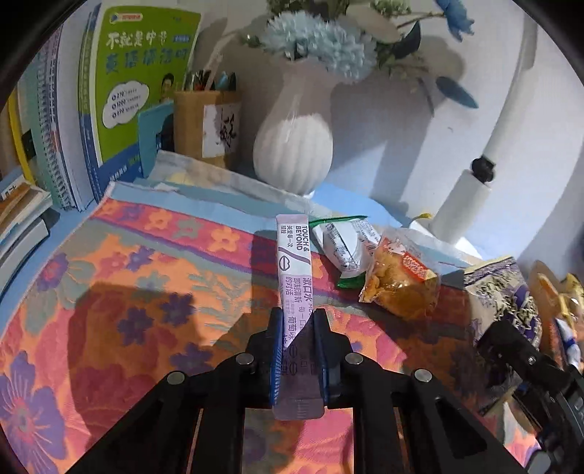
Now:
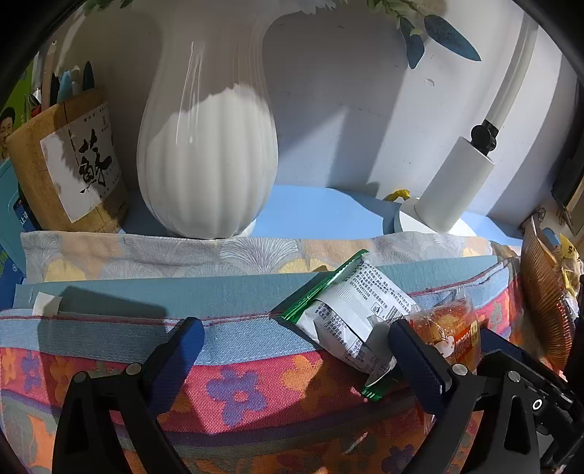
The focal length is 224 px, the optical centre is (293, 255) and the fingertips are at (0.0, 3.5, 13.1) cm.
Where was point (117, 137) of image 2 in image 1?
[242, 124]
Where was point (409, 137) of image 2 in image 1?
[432, 171]
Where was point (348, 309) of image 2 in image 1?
[344, 229]
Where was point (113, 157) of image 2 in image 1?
[237, 134]
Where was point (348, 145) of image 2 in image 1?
[386, 168]
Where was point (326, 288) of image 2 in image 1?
[336, 220]
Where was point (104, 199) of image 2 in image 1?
[226, 154]
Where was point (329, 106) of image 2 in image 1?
[375, 138]
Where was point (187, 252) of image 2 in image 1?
[267, 193]
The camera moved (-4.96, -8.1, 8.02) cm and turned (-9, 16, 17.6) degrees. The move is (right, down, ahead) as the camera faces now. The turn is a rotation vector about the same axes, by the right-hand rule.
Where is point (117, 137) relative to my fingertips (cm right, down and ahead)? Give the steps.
Same point in image 1: (242, 124)
Lens distortion: too large to triangulate
Depth by eye ≈ 12.5 cm
Right of the camera ≈ -14.9 cm
Down from the camera ≈ -9.9 cm
Offset = (right, down, depth) - fingertips = (-14.9, -9.9, 12.5) - (0.0, 3.5, 13.1) = (-14.9, -13.4, -0.6) cm
Between the fingers? no
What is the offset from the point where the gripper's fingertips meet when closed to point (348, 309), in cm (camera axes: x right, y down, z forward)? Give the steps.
Same point in image 1: (344, 229)
Lens distortion: small
Without the rotation = (344, 229) rotated by (9, -16, -17.6) degrees = (266, 189)
Parallax in y = 189 - 309 = -120 px
Pixels from centre = 189 - 255 = -66 px
Depth = (focal length * move down - pixels from centre * move ahead) / parallax = (224 * (-8.1) - (-66) * 8.02) / (-120) = (-1814.4 - (-529.32)) / (-120) = -1285.08 / (-120) = 10.7 cm
Right of the camera ≈ 2.8 cm
Down from the camera ≈ 2.7 cm
Offset = (right, down, depth) - fingertips = (2.8, 2.7, 10.7) - (0.0, 3.5, 13.1) = (2.8, -0.8, -2.4) cm
Between the fingers? maybe
